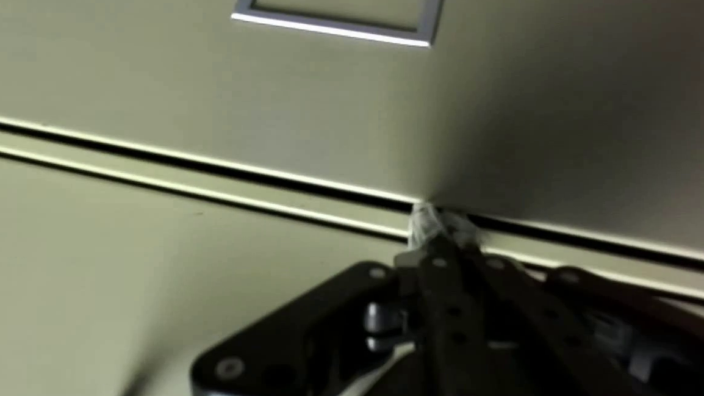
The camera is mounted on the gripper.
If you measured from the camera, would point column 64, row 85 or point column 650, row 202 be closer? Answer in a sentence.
Checking point column 64, row 85 against point column 650, row 202, the one with less depth is point column 650, row 202.
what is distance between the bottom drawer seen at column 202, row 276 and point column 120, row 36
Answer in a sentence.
The 3D distance between the bottom drawer seen at column 202, row 276 and point column 120, row 36 comes to 12.3 cm.
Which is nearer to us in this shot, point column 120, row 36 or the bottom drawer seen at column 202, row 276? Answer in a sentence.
In the comparison between point column 120, row 36 and the bottom drawer seen at column 202, row 276, the closer to the camera is the bottom drawer seen at column 202, row 276.
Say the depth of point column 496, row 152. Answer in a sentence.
Looking through the camera, point column 496, row 152 is about 17.5 cm away.
